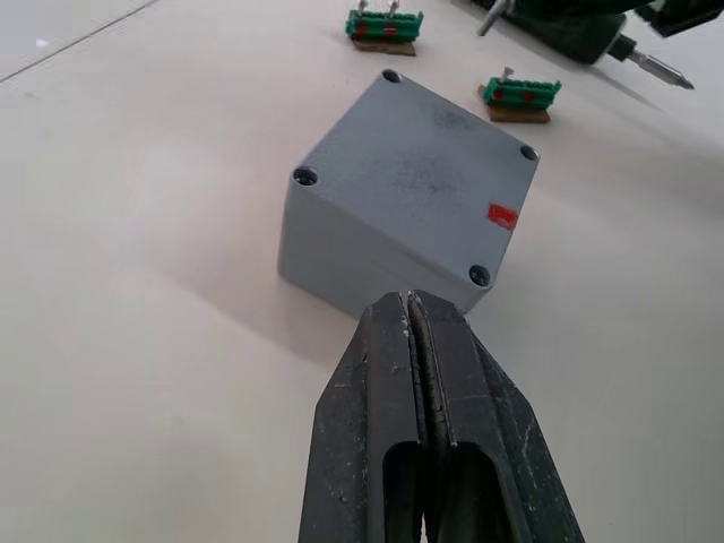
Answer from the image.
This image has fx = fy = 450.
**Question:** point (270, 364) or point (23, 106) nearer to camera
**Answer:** Going with point (270, 364).

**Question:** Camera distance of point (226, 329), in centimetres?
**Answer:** 16 centimetres, roughly.

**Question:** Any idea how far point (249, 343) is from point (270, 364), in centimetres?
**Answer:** Roughly 1 centimetre.

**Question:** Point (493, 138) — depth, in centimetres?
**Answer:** It's 17 centimetres away.

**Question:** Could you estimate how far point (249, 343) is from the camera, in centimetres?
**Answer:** 16 centimetres.

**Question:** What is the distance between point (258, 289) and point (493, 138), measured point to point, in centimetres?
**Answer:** It comes to 11 centimetres.

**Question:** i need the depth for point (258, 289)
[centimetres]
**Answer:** That's 17 centimetres.

